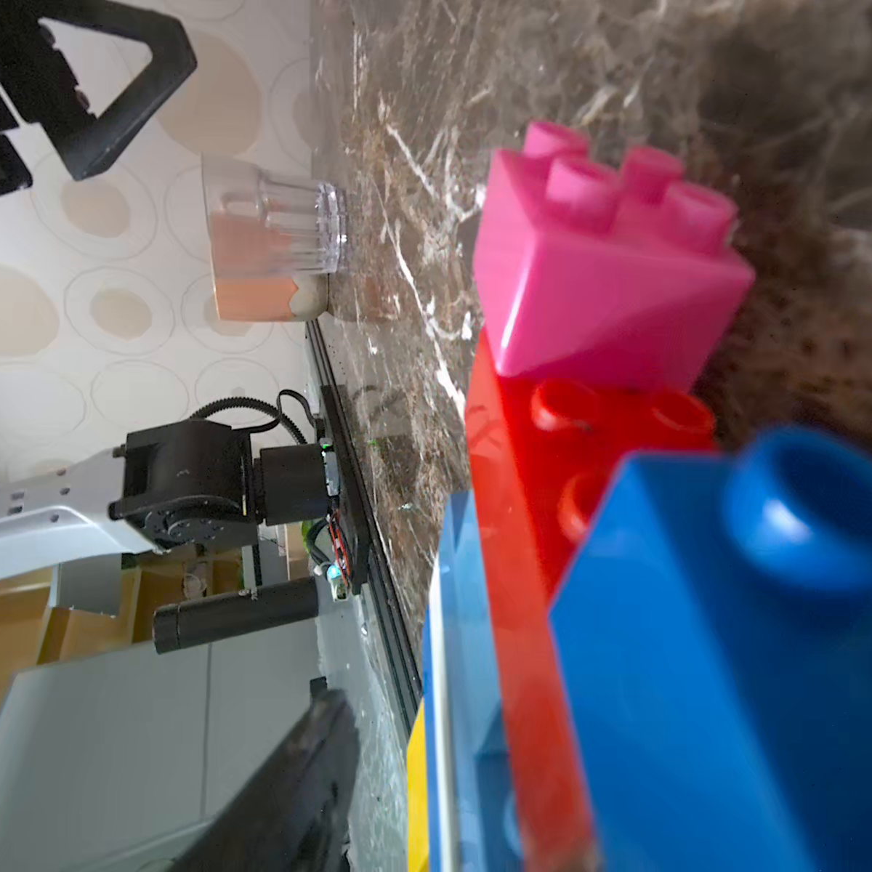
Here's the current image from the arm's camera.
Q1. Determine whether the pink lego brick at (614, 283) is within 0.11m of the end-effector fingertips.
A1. yes

